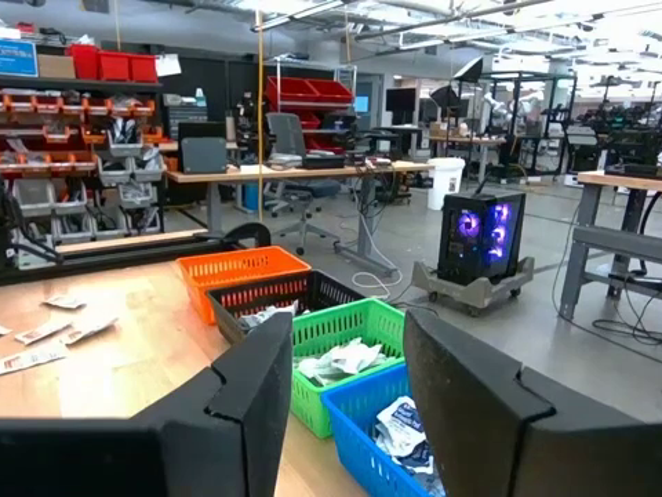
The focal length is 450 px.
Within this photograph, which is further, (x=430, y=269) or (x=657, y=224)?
(x=657, y=224)

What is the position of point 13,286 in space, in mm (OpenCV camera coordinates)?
(-461, 55, 615)

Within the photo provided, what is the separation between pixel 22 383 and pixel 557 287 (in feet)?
9.379

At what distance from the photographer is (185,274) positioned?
545mm

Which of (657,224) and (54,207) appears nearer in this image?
(54,207)

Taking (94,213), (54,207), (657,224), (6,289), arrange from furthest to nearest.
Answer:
1. (657,224)
2. (94,213)
3. (54,207)
4. (6,289)

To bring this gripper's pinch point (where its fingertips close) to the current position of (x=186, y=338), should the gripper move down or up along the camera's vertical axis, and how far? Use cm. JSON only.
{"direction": "down", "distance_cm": 8.3}

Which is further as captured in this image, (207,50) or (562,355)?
(207,50)

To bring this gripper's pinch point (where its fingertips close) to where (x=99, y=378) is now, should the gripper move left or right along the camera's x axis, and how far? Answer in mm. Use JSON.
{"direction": "left", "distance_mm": 225}

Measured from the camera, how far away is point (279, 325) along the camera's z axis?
0.093 m

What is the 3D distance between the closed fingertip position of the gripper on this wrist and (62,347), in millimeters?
466

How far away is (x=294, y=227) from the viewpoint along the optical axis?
3.269 m

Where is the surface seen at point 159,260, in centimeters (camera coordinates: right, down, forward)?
(-29.1, 2.0, 73.8)

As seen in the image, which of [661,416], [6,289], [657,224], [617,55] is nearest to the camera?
[6,289]

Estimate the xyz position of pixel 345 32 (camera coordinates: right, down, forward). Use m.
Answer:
(0.144, -2.278, 4.730)

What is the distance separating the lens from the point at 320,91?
4.260m

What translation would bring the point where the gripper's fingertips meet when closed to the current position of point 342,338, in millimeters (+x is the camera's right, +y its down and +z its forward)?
(8, 75, 359)

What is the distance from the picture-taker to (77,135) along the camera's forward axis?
1.934 m

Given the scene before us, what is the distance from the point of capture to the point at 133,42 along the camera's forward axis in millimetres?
4146

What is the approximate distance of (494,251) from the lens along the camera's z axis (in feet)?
7.887

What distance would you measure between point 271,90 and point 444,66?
2.273 m

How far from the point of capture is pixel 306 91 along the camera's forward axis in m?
4.192

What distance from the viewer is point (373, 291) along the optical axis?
100.60 inches

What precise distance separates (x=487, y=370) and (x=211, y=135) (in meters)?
2.261

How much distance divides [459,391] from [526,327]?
2.385m

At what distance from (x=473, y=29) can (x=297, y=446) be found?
5.339 metres

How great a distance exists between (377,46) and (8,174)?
161.97 inches
